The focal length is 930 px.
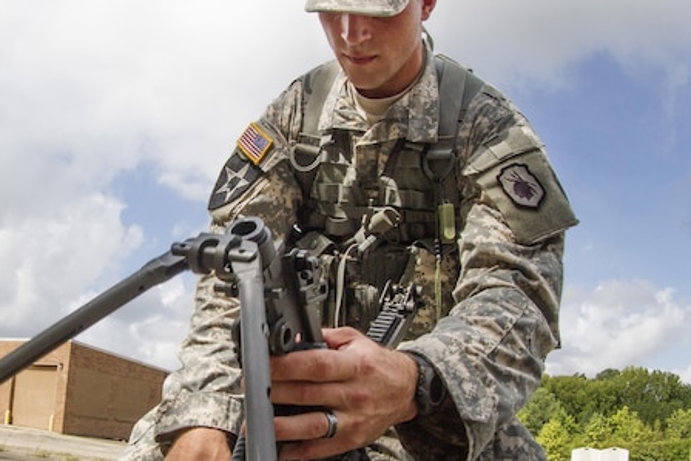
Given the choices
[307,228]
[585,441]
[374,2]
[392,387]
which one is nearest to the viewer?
[392,387]

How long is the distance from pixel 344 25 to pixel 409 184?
51 cm

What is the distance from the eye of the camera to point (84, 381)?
31.2 m

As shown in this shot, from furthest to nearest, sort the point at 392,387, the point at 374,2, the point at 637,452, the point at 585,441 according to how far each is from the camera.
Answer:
the point at 585,441, the point at 637,452, the point at 374,2, the point at 392,387

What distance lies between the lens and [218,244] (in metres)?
1.29

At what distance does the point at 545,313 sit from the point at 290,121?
1044mm

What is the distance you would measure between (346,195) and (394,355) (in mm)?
1166

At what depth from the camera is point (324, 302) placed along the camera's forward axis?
9.15 feet

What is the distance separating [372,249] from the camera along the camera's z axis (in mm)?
2764

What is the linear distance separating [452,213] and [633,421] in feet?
196

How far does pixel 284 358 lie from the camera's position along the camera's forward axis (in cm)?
145

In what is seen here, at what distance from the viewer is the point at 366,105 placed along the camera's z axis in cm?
271

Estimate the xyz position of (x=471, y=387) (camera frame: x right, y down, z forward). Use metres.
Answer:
(0.25, 0.31, 1.88)

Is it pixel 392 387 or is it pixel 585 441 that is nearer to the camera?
pixel 392 387

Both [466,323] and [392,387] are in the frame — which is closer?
[392,387]

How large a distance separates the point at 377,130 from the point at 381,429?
4.03ft

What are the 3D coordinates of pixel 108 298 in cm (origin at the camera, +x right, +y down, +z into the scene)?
(-33, 9, 128)

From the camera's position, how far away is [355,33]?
2492mm

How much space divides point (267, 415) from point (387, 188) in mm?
1693

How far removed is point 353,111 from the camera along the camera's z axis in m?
2.78

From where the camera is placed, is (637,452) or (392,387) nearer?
(392,387)

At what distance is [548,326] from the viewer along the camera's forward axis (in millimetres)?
2297

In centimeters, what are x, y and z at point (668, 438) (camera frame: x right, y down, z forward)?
(2033, 1325, 6174)
